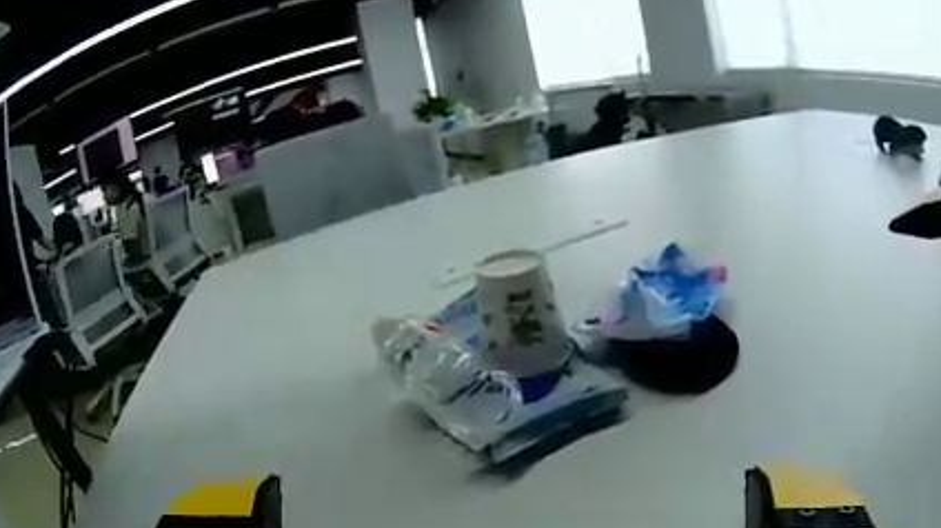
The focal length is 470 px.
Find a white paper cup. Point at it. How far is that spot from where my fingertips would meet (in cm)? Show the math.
Where the fingertips would meet: pixel (488, 461), depth ~ 12.4 cm
White paper cup: pixel (518, 316), depth ~ 33.2 cm
Forward = object depth - fingertip depth = 33.2 - 12.4 = 20.8 cm
Right of the fingertips ~ 1.7 cm
Down from the fingertips ~ -2.5 cm
Straight-line distance = sqrt(forward**2 + right**2 + down**2) = sqrt(20.8**2 + 1.7**2 + (-2.5)**2) = 21.0 cm
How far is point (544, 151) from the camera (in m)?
2.71
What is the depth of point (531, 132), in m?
3.52
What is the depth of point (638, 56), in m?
3.16
